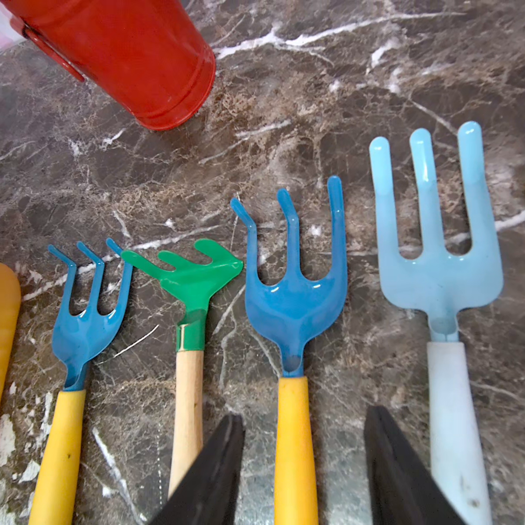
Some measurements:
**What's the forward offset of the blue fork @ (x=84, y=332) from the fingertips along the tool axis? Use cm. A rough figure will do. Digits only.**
13

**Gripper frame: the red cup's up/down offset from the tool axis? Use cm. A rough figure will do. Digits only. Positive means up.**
12

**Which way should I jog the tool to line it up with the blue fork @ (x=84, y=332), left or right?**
left

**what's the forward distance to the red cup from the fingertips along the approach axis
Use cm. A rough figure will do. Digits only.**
18

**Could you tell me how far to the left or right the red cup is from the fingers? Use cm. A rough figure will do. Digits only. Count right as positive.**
-12

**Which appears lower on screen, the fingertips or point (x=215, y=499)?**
point (x=215, y=499)

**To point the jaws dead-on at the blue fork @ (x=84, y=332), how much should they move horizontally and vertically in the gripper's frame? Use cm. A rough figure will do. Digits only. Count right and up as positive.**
[-18, -7]

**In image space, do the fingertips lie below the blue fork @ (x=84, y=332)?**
yes

